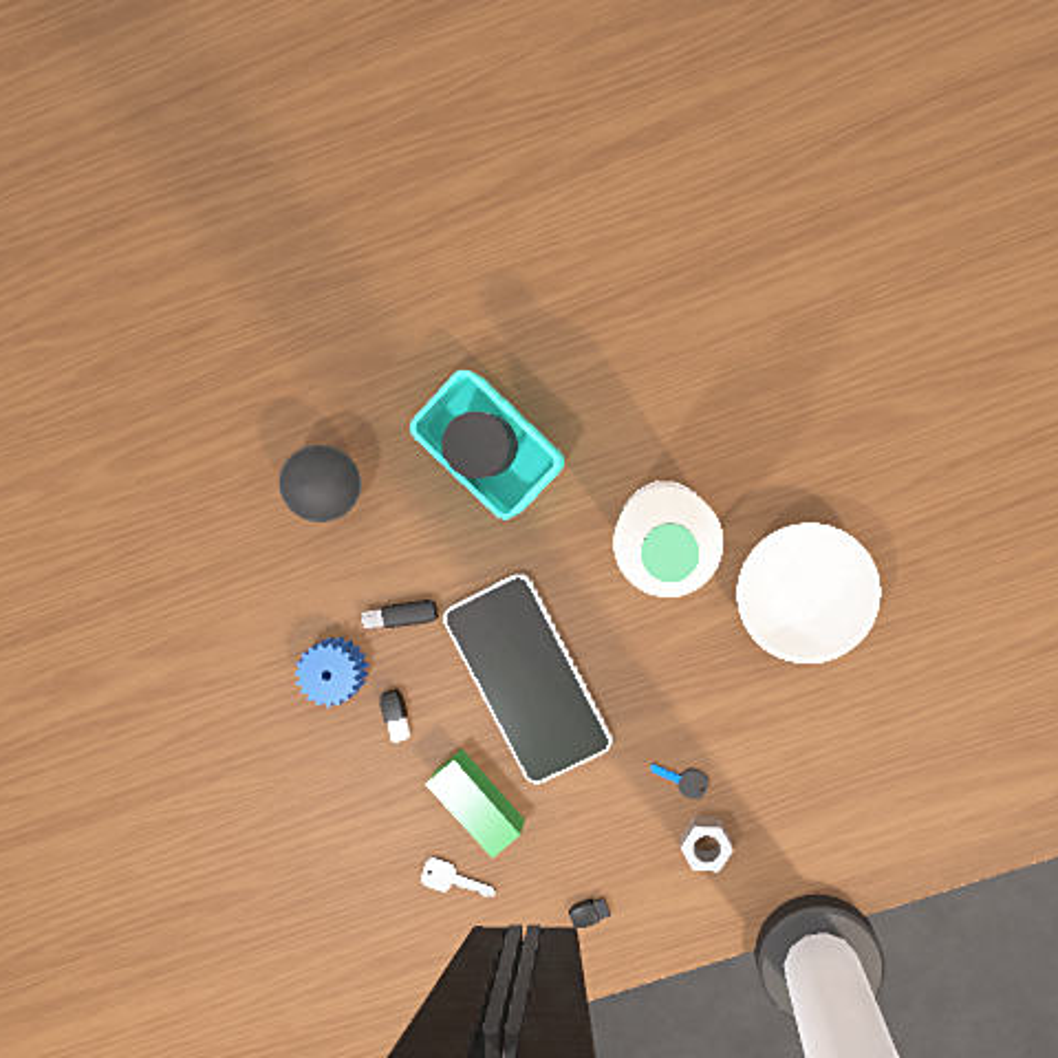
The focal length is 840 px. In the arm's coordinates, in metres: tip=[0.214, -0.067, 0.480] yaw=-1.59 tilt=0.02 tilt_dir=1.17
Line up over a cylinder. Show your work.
Cylinder: at (479, 446)
Going straight down, the gripper lands at: (620, 565)
Gap right in the picture ≈ -0.091 m
Gap up in the picture ≈ 0.085 m
Picture right, in the arm's axes = (cos(yaw), sin(yaw)) = (cos(-1.59), sin(-1.59)) = (-0.019, -1.000)
Picture up, in the arm's axes = (-sin(yaw), cos(yaw)) = (1.000, -0.019)
Move = gap right × picture right + gap up × picture up = -0.091 × (-0.019, -1.000) + 0.085 × (1.000, -0.019) = (0.087, 0.089) m
New position = tip + move = (0.214, -0.067) + (0.087, 0.089) = (0.301, 0.022) m
Distance to move = √(0.087² + 0.089²) = 0.124 m
Already lined up (within 0.02 m)? 0.124 ≥ 0.02, so no
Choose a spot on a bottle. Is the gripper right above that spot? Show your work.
Bottle: at (666, 541)
Going straight down, the gripper lands at: (620, 565)
Gap right in the picture ≈ 0.029 m
Gap up in the picture ≈ 0.036 m
Picture right, in the arm's axes = (cos(yaw), sin(yaw)) = (cos(-1.59), sin(-1.59)) = (-0.019, -1.000)
Picture up, in the arm's axes = (-sin(yaw), cos(yaw)) = (1.000, -0.019)
Move = gap right × picture right + gap up × picture up = 0.029 × (-0.019, -1.000) + 0.036 × (1.000, -0.019) = (0.035, -0.030) m
New position = tip + move = (0.214, -0.067) + (0.035, -0.030) = (0.249, -0.097) m
Distance to move = √(0.035² + (-0.030)²) = 0.046 m
Lined up (within 0.02 m)? 0.046 ≥ 0.02, so no
